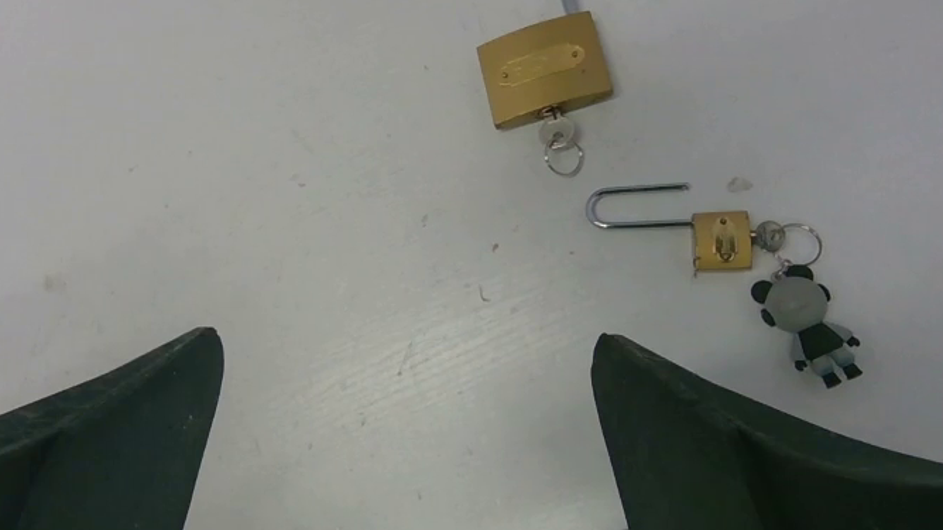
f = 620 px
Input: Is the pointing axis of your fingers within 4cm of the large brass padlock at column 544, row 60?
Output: no
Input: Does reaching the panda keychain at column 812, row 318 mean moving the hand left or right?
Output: right
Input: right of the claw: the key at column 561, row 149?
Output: yes
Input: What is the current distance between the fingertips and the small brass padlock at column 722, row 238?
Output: roughly 22.6cm
